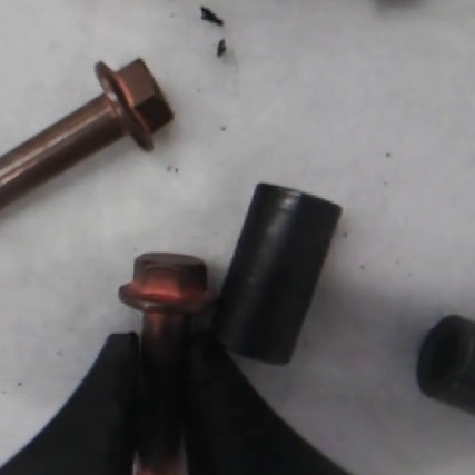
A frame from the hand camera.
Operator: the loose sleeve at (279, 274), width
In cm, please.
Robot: 1.7 cm
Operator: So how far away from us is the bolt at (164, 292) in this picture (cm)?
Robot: 10.2 cm
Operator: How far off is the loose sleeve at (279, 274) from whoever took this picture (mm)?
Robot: 103 mm
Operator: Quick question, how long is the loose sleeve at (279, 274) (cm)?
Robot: 3.3 cm
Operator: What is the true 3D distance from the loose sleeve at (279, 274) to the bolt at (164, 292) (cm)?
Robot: 2.2 cm
